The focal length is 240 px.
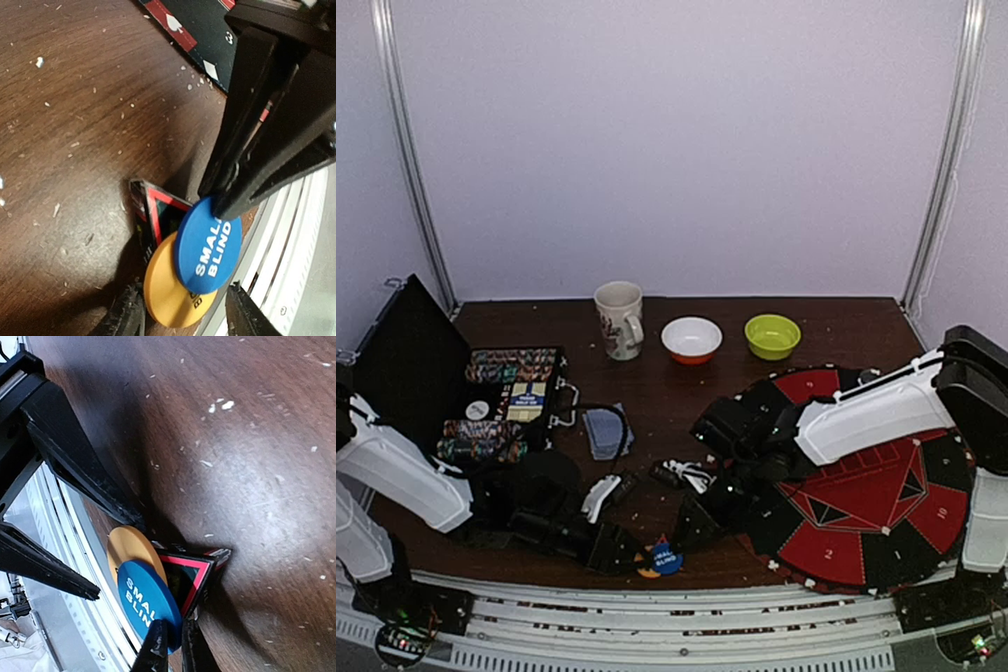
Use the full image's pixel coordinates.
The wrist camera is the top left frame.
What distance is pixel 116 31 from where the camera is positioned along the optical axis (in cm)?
10.8

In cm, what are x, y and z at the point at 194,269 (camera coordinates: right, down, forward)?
(1.1, 4.3, 9.3)

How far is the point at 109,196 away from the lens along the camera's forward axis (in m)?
0.095

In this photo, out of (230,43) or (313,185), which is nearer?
(230,43)

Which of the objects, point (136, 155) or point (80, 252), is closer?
point (80, 252)

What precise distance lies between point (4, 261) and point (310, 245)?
29.8 cm

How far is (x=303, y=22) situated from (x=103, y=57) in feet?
0.290

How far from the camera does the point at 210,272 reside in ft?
0.323

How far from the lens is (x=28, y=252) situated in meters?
0.070

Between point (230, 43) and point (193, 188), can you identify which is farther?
point (230, 43)

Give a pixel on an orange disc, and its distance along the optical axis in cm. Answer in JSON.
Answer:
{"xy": [171, 292], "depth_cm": 8.8}

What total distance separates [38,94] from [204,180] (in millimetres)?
80

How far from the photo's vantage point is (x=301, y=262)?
0.217m

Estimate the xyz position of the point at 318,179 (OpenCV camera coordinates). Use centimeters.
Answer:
(22.1, 1.6, 29.7)

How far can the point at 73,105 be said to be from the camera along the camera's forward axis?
9.0 centimetres

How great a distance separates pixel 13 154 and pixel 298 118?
0.322 ft

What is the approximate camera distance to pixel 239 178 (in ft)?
0.289

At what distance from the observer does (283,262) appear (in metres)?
0.190

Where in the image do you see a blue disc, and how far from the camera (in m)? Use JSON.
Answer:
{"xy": [208, 244], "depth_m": 0.099}

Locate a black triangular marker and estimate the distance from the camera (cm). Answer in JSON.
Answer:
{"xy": [155, 215], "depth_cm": 9.6}
